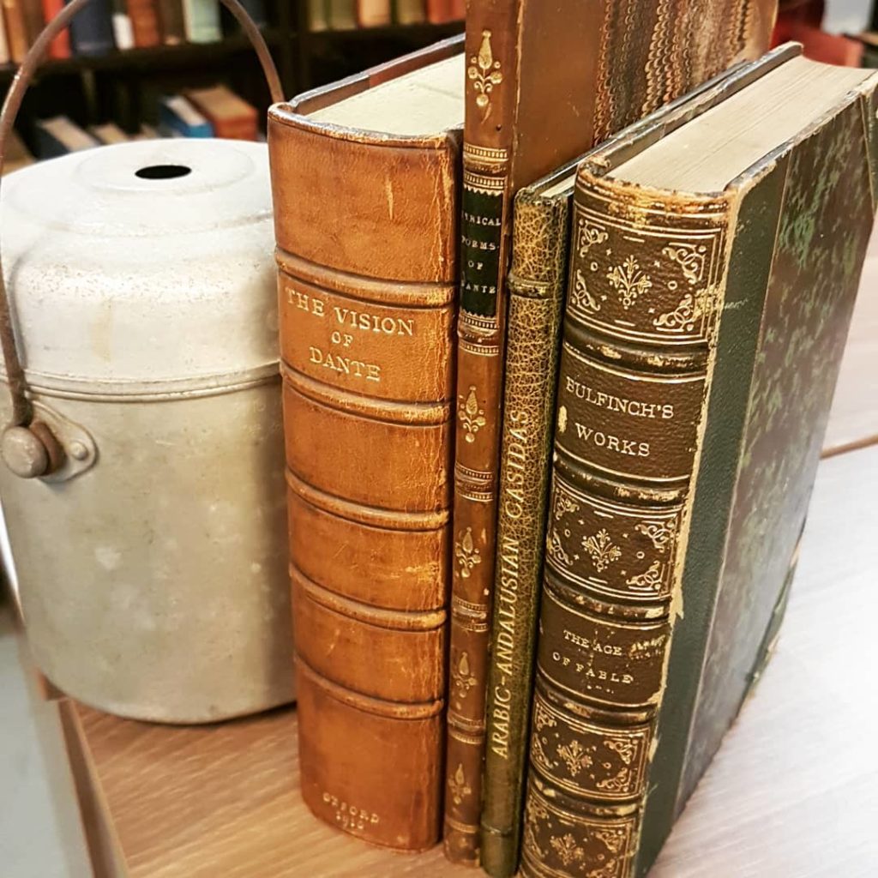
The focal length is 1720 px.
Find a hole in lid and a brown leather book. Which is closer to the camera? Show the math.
Hole in lid: at (162, 172), depth ≈ 51.5 cm
Brown leather book: at (372, 433), depth ≈ 44.2 cm
Compare the depths: 44.2 < 51.5
Closer to the camera: brown leather book
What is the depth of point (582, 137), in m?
0.426
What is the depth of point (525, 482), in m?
0.438
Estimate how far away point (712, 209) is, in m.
0.387
